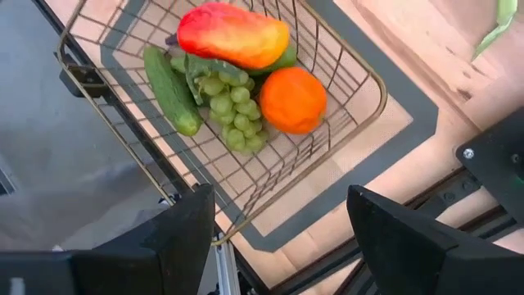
the orange tomato seen at x=293, y=98 or the basket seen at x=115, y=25 nearest fingertips: orange tomato
